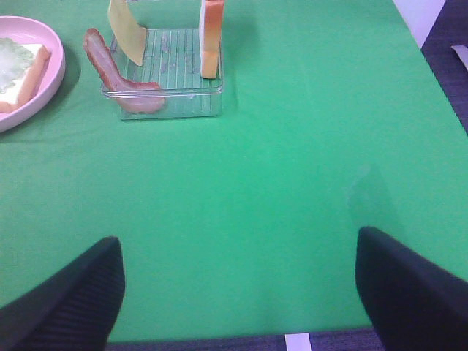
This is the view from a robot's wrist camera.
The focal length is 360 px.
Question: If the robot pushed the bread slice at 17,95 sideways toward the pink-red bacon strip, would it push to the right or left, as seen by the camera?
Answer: Right.

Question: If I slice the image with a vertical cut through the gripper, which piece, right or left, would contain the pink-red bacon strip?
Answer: Left.

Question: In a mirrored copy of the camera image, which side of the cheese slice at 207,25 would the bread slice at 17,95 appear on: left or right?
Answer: Right.

